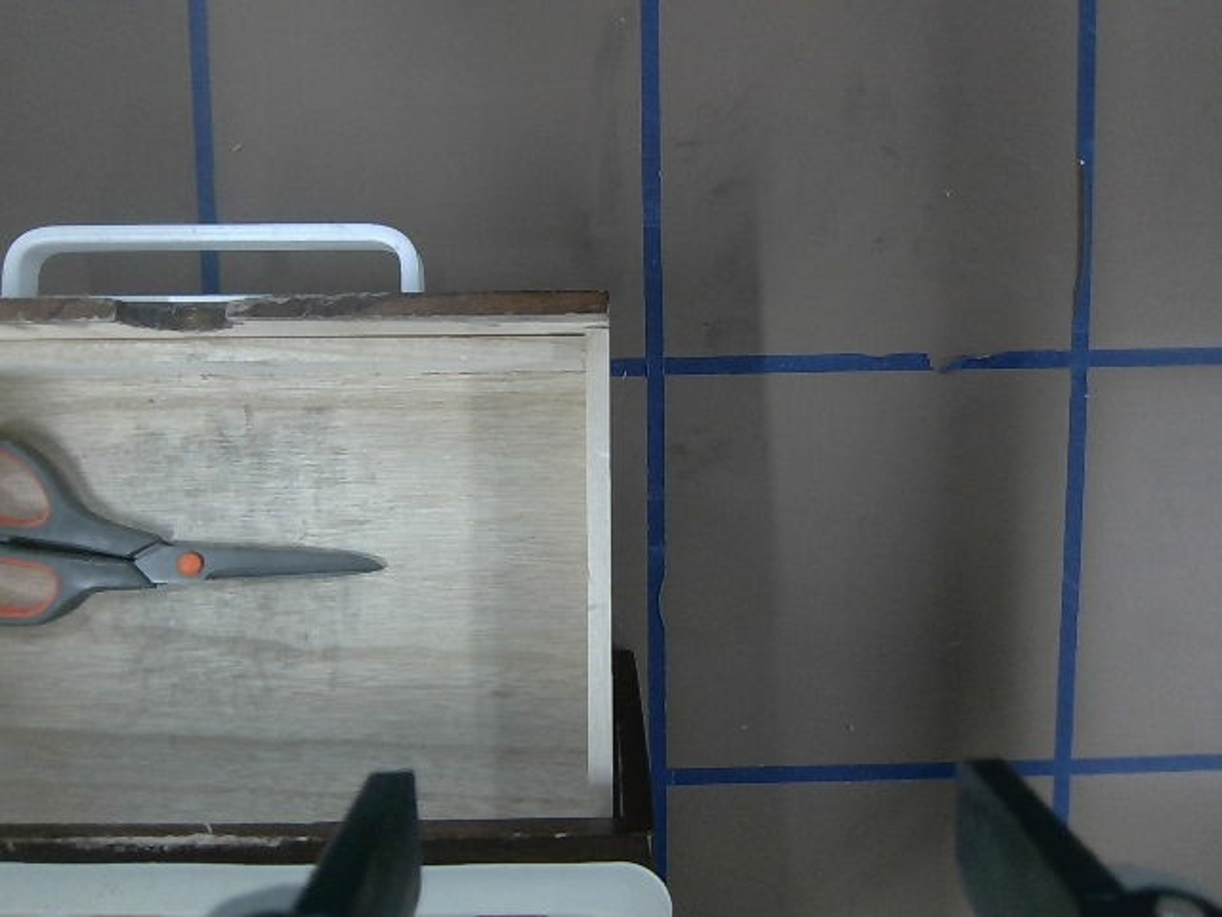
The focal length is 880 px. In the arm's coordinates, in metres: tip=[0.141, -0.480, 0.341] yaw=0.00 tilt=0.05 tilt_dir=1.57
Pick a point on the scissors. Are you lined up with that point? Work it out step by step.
Scissors: at (62, 553)
Where the gripper would land: (638, 533)
Offset right in the picture ≈ -0.250 m
Offset up in the picture ≈ 0.013 m (measured parallel to the ground, though from here the point appears below the landing spot)
Picture right, in the arm's axes = (cos(yaw), sin(yaw)) = (cos(0.00), sin(0.00)) = (1.000, 0.000)
Picture up, in the arm's axes = (-sin(yaw), cos(yaw)) = (0.000, 1.000)
Move = offset right × picture right + offset up × picture up = -0.250 × (1.000, 0.000) + 0.013 × (0.000, 1.000) = (-0.250, 0.013) m
New position = tip + move = (0.141, -0.480) + (-0.250, 0.013) = (-0.109, -0.467) m
Length of the move = √((-0.250)² + 0.013²) = 0.250 m
Lined up (within 0.02 m)? 0.250 ≥ 0.02, so no
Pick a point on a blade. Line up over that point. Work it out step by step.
Blade: at (184, 562)
Where the gripper would land: (638, 533)
Offset right in the picture ≈ -0.198 m
Offset up in the picture ≈ 0.008 m (measured parallel to the ground, though from here the point appears below the landing spot)
Picture right, in the arm's axes = (cos(yaw), sin(yaw)) = (cos(0.00), sin(0.00)) = (1.000, 0.000)
Picture up, in the arm's axes = (-sin(yaw), cos(yaw)) = (0.000, 1.000)
Move = offset right × picture right + offset up × picture up = -0.198 × (1.000, 0.000) + 0.008 × (0.000, 1.000) = (-0.198, 0.008) m
New position = tip + move = (0.141, -0.480) + (-0.198, 0.008) = (-0.057, -0.472) m
Length of the move = √((-0.198)² + 0.008²) = 0.198 m
Lined up already (within 0.02 m)? 0.198 ≥ 0.02, so no
